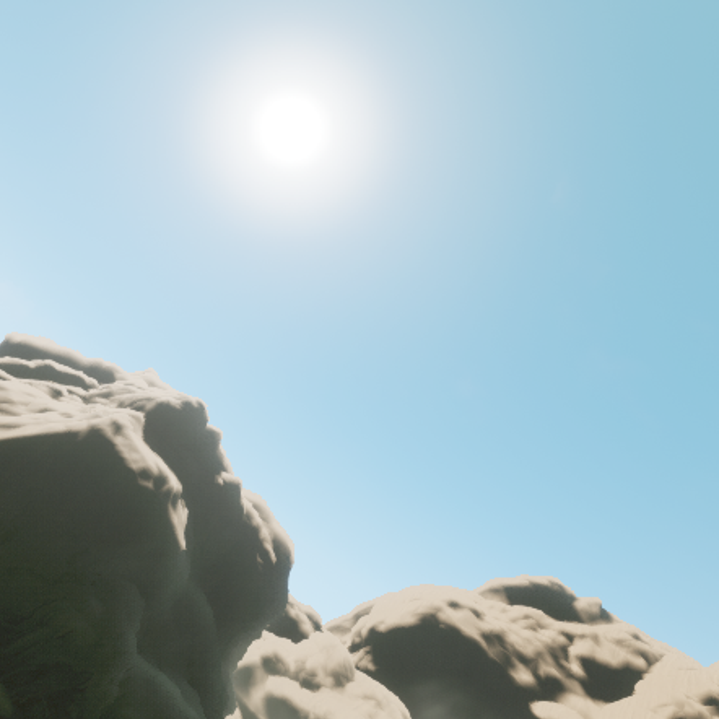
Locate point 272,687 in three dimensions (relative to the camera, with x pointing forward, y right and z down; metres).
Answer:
(81.94, -13.63, 49.63)

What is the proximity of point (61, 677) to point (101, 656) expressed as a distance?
10.1 ft

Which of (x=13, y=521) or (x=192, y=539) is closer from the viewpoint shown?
(x=13, y=521)

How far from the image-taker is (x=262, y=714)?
78832 mm

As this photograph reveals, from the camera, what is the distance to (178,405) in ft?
188

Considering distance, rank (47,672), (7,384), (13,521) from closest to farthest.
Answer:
(47,672)
(13,521)
(7,384)

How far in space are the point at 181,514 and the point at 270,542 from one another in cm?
2289

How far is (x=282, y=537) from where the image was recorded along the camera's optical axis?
234 ft

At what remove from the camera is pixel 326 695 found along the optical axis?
272ft

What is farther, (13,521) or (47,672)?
(13,521)

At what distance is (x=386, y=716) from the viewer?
265 ft

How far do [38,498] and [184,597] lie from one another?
1976 cm

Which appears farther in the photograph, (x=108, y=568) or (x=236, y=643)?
(x=236, y=643)

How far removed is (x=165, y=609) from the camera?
47.8 m

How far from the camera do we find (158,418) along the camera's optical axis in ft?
180

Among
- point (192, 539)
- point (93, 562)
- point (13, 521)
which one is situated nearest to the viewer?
point (13, 521)

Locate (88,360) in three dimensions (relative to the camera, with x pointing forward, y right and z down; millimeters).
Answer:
(66421, -35630, 109)

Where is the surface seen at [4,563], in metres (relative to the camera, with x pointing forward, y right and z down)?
(34.96, -24.15, 13.77)

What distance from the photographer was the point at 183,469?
55.4 meters

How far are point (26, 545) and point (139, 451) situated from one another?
10960 millimetres

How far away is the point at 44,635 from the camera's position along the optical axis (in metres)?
33.7

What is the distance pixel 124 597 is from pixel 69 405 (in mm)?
18846

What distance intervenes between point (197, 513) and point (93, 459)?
1850 centimetres
